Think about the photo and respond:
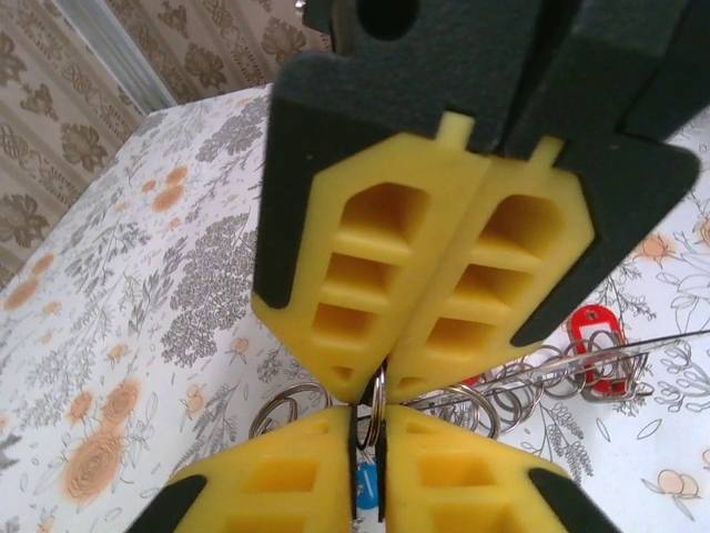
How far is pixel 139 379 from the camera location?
31.8 cm

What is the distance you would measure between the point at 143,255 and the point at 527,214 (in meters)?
0.429

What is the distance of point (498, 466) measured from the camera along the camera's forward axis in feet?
0.228

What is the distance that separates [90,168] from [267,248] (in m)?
0.684

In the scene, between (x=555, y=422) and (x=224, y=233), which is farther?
(x=224, y=233)

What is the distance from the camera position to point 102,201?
0.527 metres

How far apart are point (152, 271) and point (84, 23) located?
446mm

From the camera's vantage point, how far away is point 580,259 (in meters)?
0.061

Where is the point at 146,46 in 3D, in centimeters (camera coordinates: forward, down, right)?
(64.2, -33.2, -31.8)

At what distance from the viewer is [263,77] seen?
0.641 meters

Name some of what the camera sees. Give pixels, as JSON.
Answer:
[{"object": "blue key", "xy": [364, 486]}]

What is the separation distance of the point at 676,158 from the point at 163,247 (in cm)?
43.2

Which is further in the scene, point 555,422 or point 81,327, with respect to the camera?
point 81,327

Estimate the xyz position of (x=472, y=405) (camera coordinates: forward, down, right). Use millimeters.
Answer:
(224, 72, 59)

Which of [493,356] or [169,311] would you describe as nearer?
[493,356]

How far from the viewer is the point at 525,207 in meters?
0.060

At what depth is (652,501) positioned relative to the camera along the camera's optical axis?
0.177 meters

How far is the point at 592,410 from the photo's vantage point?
205 millimetres
